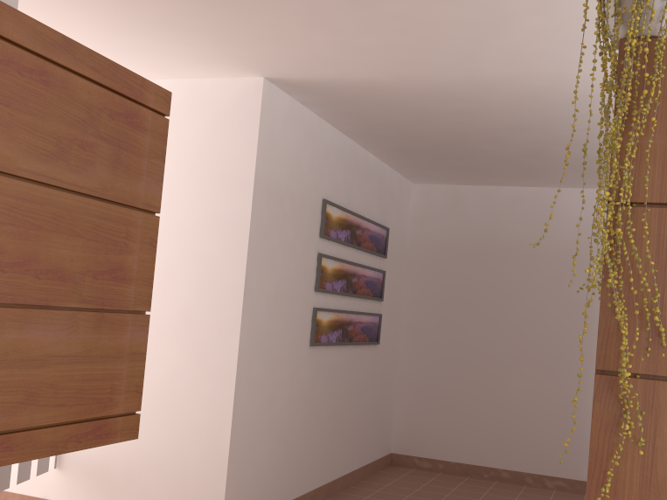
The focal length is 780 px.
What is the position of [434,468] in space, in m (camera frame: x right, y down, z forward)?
(0.87, 1.88, 6.60)

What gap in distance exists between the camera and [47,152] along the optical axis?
2.20 metres

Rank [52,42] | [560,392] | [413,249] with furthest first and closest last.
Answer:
[413,249]
[560,392]
[52,42]

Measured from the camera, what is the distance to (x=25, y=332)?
2150 mm

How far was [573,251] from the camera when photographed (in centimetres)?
638

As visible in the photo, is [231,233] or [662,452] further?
[231,233]

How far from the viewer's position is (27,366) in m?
2.16

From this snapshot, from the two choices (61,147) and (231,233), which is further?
(231,233)

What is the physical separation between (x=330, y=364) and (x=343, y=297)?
0.49 metres

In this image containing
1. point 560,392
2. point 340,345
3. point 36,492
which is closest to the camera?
point 36,492

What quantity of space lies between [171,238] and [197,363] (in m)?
0.70

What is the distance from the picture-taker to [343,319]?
545cm

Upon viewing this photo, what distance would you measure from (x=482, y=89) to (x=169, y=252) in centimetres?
189

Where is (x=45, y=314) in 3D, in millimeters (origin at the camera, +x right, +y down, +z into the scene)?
(-811, 182, 2219)

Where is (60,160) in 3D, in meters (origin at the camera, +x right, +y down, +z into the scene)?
(-0.77, -0.25, 2.25)

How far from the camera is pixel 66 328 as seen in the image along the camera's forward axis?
2.30 metres

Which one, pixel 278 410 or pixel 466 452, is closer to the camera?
pixel 278 410

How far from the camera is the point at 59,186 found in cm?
225

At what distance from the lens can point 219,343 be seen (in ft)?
13.4

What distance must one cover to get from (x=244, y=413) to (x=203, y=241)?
37.4 inches

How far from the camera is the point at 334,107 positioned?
465 centimetres

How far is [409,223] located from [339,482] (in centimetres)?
243

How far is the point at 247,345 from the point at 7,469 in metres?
1.32
